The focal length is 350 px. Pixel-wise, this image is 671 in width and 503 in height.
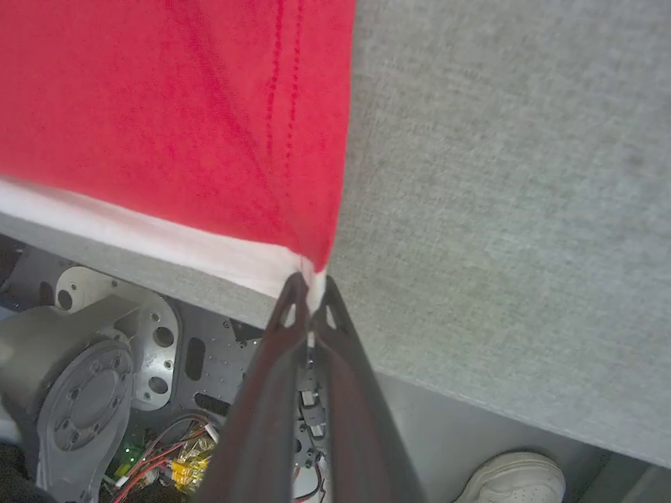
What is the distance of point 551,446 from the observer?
18.92 inches

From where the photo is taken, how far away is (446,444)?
493 mm

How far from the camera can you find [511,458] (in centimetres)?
48.3

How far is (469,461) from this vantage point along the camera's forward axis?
1.640 feet

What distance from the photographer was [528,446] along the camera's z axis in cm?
48.7

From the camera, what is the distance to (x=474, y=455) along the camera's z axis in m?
0.497
